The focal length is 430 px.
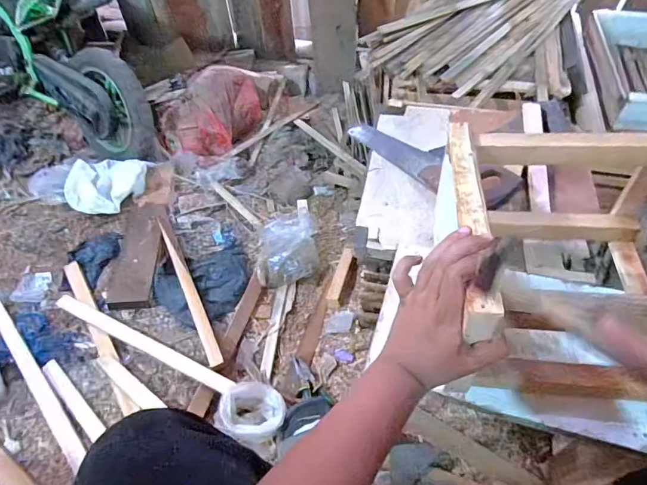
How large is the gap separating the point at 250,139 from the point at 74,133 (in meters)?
0.729

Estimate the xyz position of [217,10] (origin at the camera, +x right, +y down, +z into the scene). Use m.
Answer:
(-0.404, -0.881, 1.636)

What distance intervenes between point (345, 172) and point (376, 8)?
24.60 inches

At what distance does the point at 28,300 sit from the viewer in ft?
3.477

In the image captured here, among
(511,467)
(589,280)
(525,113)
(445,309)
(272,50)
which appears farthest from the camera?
(272,50)

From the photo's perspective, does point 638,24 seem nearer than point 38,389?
No

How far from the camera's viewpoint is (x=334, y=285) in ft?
3.469

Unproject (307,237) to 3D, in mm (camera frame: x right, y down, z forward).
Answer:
(-40, -13, 1108)

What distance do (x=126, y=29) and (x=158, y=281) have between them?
1253mm

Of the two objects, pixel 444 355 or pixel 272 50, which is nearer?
pixel 444 355

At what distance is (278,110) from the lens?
5.145 ft

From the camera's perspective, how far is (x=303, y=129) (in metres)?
1.517

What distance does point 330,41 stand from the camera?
1.577 metres

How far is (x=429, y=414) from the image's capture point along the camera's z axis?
0.817 meters

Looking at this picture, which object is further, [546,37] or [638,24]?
[638,24]

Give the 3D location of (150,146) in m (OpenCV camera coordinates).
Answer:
(-0.581, -0.321, 1.445)

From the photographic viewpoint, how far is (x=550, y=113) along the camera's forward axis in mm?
839

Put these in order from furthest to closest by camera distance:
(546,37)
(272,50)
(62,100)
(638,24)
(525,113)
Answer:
1. (272,50)
2. (62,100)
3. (638,24)
4. (546,37)
5. (525,113)

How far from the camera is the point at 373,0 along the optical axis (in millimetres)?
1472

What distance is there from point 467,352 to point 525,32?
96.3 centimetres

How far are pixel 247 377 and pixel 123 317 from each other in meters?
0.347

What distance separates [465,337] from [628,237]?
0.415m

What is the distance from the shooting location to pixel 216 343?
921 mm
